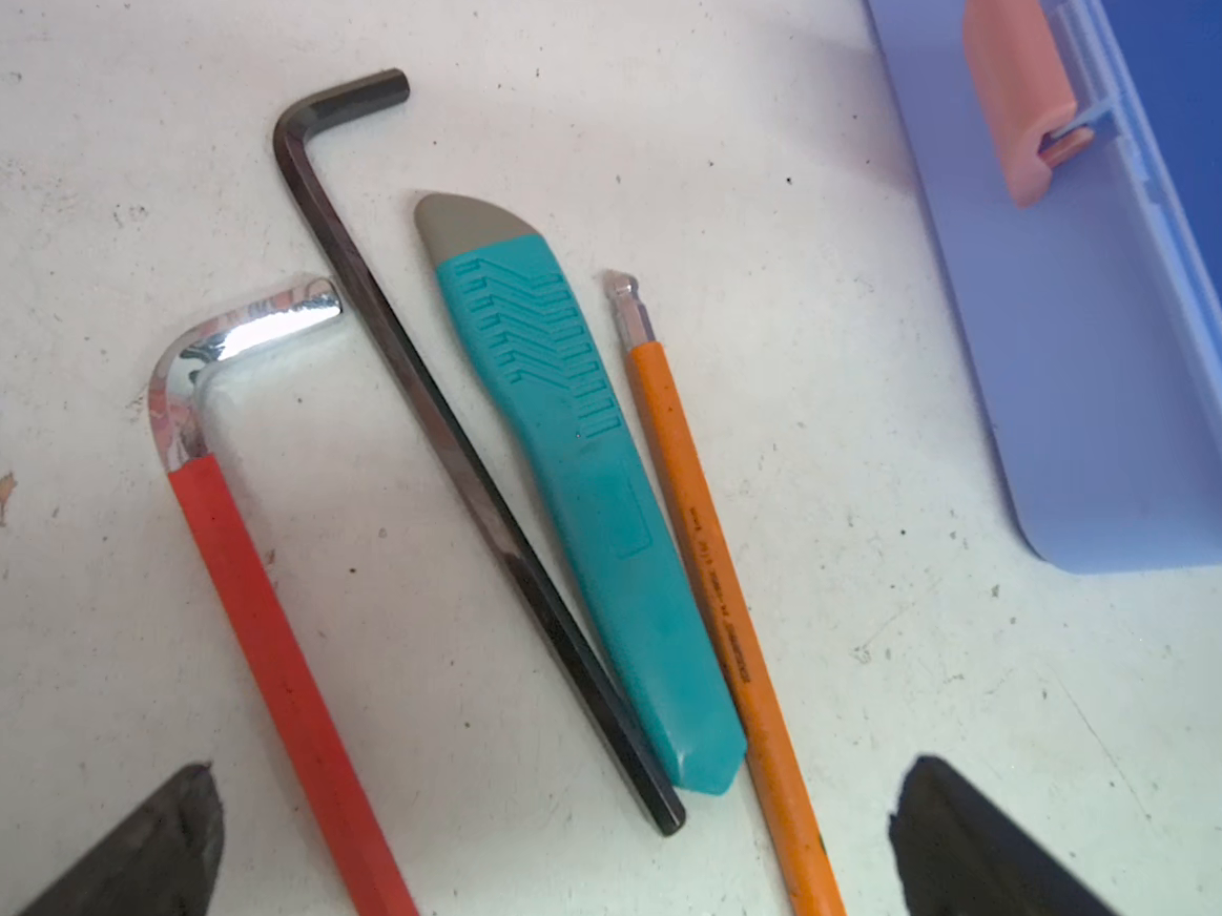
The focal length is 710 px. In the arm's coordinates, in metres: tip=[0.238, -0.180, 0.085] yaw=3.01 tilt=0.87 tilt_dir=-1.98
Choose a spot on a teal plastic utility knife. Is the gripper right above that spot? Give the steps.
Teal plastic utility knife: at (521, 328)
Spot straight below the gripper: (443, 763)
Gap right in the image: about 0.012 m
Gap up in the image: about 0.096 m
Image right, in the arm's axes = (cos(yaw), sin(yaw)) = (cos(3.01), sin(3.01)) = (-0.991, 0.131)
Image up, in the arm's axes = (-sin(yaw), cos(yaw)) = (-0.131, -0.991)
Move = gap right * image right + gap up * image up = 0.012 * (-0.991, 0.131) + 0.096 * (-0.131, -0.991) = (-0.024, -0.094) m
Target = tip + move = (0.238, -0.180) + (-0.024, -0.094) = (0.214, -0.274) m
Length of the move = sqrt((-0.024)^2 + (-0.094)^2) = 0.097 m
Lined up (within 0.02 m)? 0.097 >= 0.02, so no
